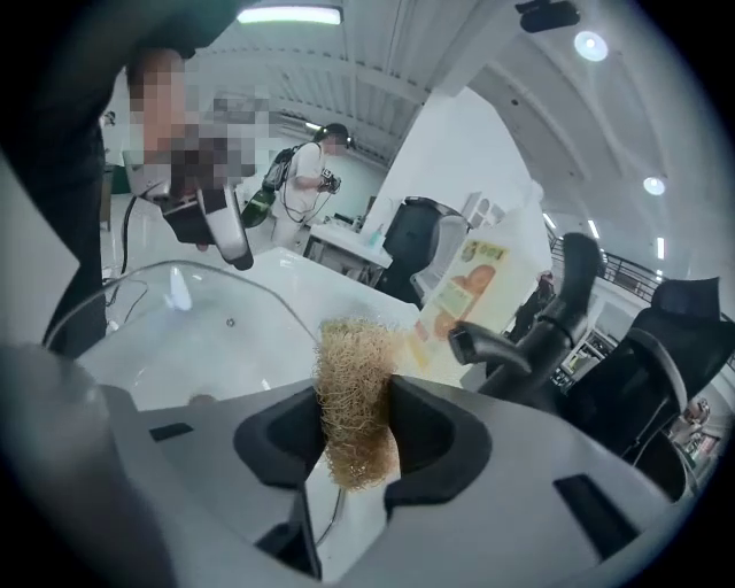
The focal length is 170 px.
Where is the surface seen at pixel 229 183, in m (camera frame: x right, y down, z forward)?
(-0.119, -0.094, 0.115)

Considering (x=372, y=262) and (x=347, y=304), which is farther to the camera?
(x=372, y=262)

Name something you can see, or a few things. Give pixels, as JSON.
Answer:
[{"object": "scrubber", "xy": [350, 391]}]

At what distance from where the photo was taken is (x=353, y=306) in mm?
371

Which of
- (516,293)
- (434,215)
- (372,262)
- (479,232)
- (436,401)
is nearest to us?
(436,401)

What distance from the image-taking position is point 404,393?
0.273 ft

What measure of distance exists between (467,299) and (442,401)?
14.8cm

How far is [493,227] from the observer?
184 mm

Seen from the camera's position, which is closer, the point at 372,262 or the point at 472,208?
the point at 372,262

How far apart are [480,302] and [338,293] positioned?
27.6 centimetres

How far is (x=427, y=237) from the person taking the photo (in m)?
1.292

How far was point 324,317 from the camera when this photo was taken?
1.194 feet

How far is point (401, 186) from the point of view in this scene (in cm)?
161.2

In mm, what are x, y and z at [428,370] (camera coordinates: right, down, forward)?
(79, 99, 194)

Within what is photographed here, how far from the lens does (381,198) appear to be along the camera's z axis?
1.644m

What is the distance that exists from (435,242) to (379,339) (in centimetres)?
134.3

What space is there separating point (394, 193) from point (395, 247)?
25.02 inches

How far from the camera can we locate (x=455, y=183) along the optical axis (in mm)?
2101
